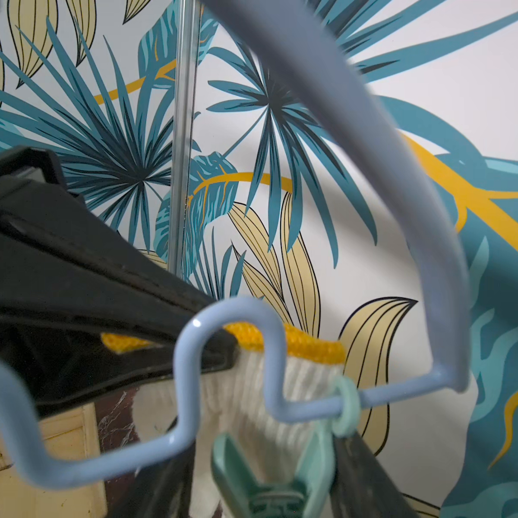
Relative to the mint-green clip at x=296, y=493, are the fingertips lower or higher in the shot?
higher
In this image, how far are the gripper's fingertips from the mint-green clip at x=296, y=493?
roughly 2.0 centimeters
